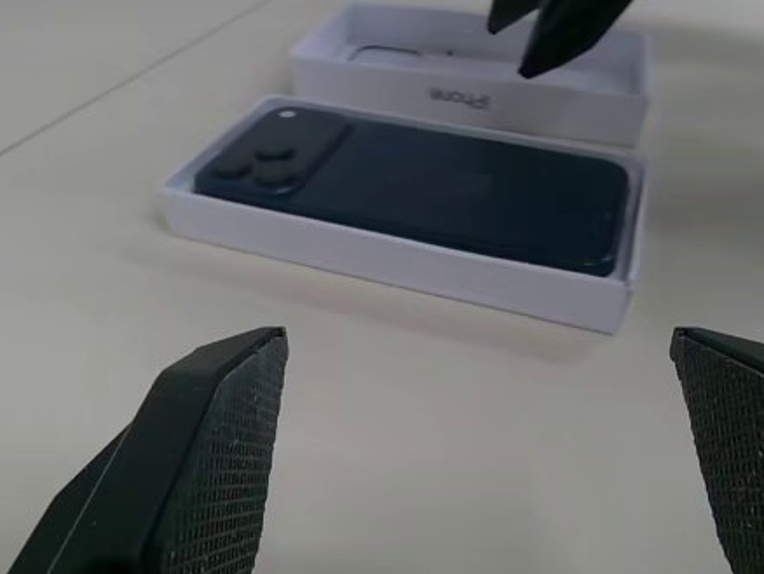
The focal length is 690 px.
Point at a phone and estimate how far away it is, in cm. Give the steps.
Pixel: (330, 159)
Endpoints: (226, 149), (622, 220)
Size in pixels = √((622 − 226)² + (220 − 149)²) = 402 px
Real size ≈ 15.9 cm
Depth = focal length × real size ÷ size in pixels = 690 × 15.9 ÷ 402 = 27.3 cm
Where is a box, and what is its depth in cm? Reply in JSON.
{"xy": [410, 49], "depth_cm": 42.3}
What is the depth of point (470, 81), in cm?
34.0
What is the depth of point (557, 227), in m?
0.243
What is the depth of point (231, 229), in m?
0.258
